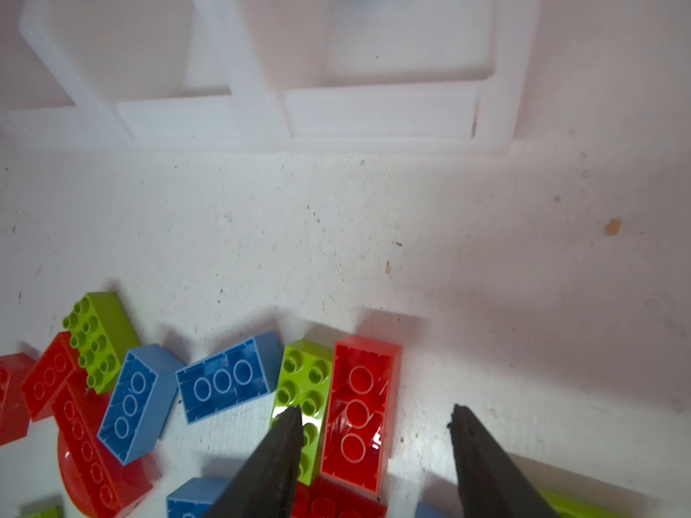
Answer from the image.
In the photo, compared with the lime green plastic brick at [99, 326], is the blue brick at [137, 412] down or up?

Down

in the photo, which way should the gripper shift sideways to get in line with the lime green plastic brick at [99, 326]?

Left

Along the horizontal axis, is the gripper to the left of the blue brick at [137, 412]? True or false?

False

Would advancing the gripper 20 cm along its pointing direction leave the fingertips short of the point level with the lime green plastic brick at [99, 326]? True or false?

False

